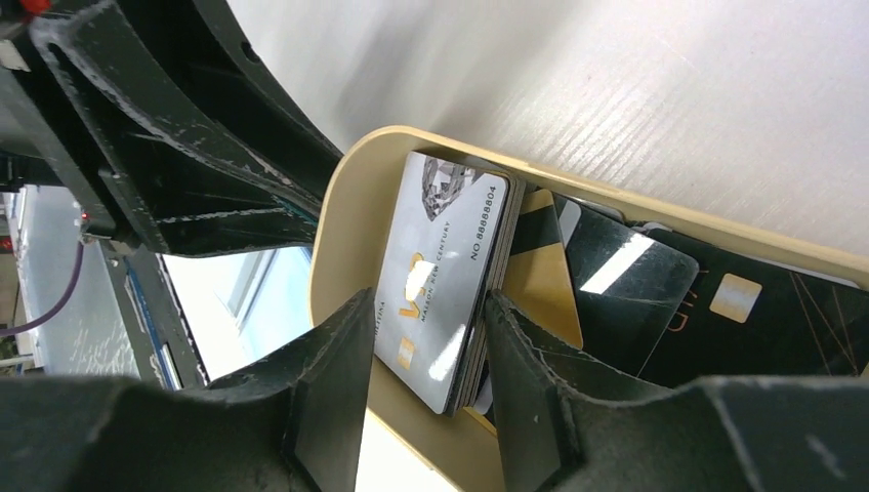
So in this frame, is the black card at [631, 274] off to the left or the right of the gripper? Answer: right
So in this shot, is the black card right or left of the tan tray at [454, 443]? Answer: right
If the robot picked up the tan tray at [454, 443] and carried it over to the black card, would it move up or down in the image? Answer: up
